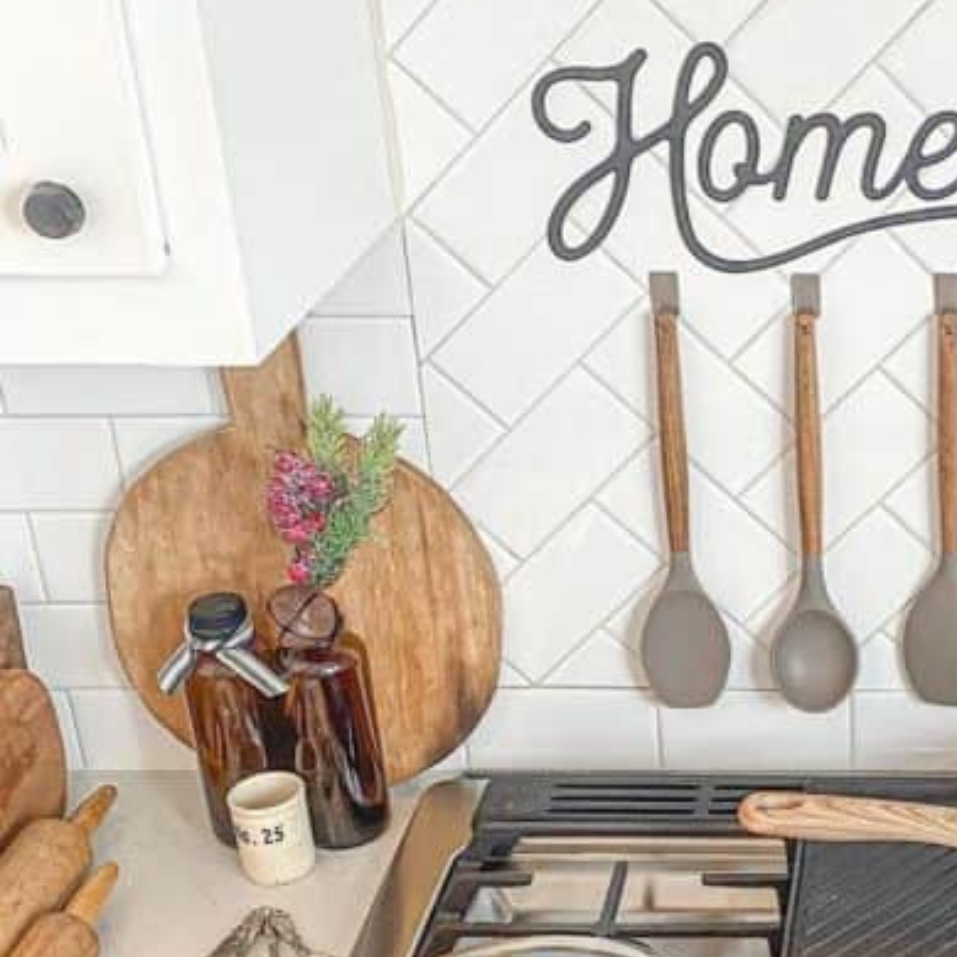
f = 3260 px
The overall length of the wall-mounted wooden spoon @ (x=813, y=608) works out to 30 cm.
